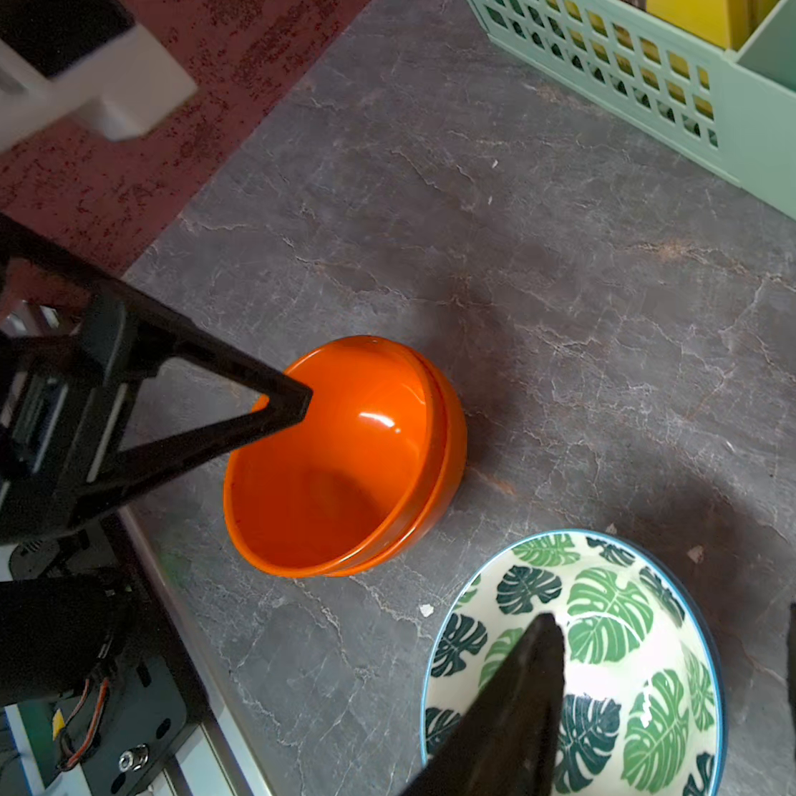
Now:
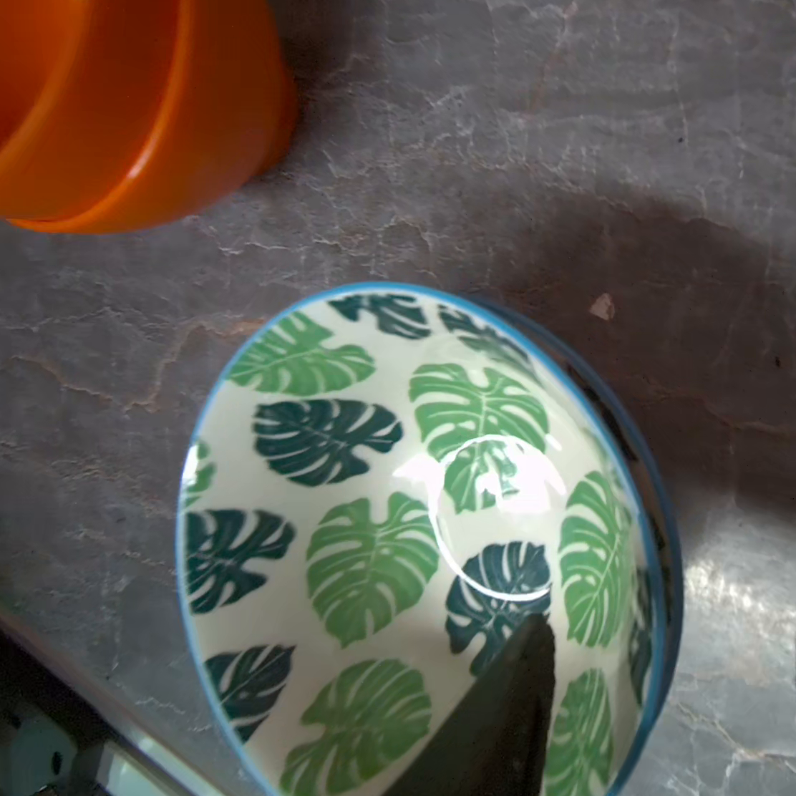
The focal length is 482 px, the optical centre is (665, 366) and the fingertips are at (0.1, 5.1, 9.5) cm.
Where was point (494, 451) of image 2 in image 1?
[610, 627]
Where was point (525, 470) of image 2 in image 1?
[625, 648]
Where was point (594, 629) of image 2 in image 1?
[643, 778]
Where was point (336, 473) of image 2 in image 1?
[517, 609]
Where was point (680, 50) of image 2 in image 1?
[784, 426]
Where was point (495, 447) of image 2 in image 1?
[611, 624]
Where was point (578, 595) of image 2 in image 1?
[635, 749]
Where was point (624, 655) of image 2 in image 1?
out of view
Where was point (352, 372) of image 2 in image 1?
[564, 560]
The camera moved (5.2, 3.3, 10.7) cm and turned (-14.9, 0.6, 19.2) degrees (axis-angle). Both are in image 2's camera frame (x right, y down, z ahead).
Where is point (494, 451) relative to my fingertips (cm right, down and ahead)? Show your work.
In image 1: (610, 627)
Lens distortion: small
Corrected for the turn = (610, 627) rotated by (14.9, -0.6, -19.2) degrees = (671, 488)
Disparity in x = 671 − 494 = 177 px
Pixels from centre = 671 − 665 = 6 px
Depth = (focal length × move right − pixels from centre × move ahead) / disparity = (482 × 5.2 − 6 × 10.7) / 177 = (2506.4 − 64.2) / 177 = 2442.2 / 177 = 13.8 cm
Right of the camera = (x − centre x) × depth / focal length = (494 − 665) × 13.8 / 482 = -4.9 cm
Down from the camera = (y − centre y) × depth / focal length = (451 − 366) × 13.8 / 482 = 2.4 cm
From the fingertips = (right, down, depth) − fingertips = (-4.9, 2.4, 13.8) − (0.1, 5.1, 9.5) = (-5.0, -2.7, 4.3) cm
Would the fingertips close on that exact spot? no
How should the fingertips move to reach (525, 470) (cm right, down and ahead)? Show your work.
In image 1: (625, 648)
Lens distortion: small
Corrected for the turn = (625, 648) rotated by (14.9, -0.6, -19.2) degrees = (690, 500)
Disparity in x = 690 − 525 = 165 px
Pixels from centre = 690 − 665 = 25 px
Depth = (focal length × move right − pixels from centre × move ahead) / disparity = (482 × 5.2 − 25 × 10.7) / 165 = (2506.4 − 267.5) / 165 = 2238.9 / 165 = 13.6 cm
Right of the camera ≈ -3.9 cm
Down from the camera ≈ 2.7 cm
From the fingertips = (right, down, depth) − fingertips = (-3.9, 2.7, 13.6) − (0.1, 5.1, 9.5) = (-4.0, -2.4, 4.1) cm
Would the fingertips close on that exact spot? no
